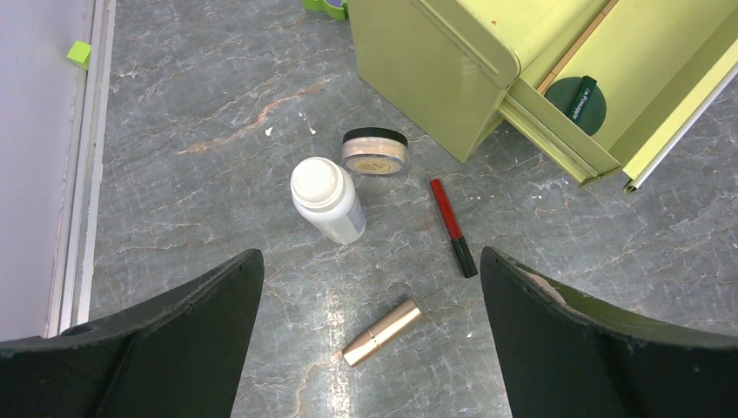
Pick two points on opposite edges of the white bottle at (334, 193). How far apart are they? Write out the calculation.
Actual size ≈ 3.9 cm
Edges: (308, 220), (350, 179)
Size in the image = √((350 - 308)² + (220 - 179)²) = 59 px
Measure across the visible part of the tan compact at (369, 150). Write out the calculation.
Actual size ≈ 5.8 cm
Edges: (342, 148), (406, 154)
Size in the image = √((406 - 342)² + (154 - 148)²) = 64 px
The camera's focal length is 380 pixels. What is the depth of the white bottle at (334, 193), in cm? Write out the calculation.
Distance from the camera = focal length × actual size / size in the image = 380 × 3.9 / 59 = 25.1 cm
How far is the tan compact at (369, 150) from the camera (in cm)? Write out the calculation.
Distance from the camera = focal length × actual size / size in the image = 380 × 5.8 / 64 = 34.4 cm
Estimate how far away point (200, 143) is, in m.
0.402
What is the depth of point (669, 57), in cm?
31.8
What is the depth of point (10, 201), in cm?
38.6
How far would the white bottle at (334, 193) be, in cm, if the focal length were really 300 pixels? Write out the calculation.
Distance from the camera = focal length × actual size / size in the image = 300 × 3.9 / 59 = 19.8 cm
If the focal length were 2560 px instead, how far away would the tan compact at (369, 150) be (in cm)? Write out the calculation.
Distance from the camera = focal length × actual size / size in the image = 2560 × 5.8 / 64 = 232.0 cm
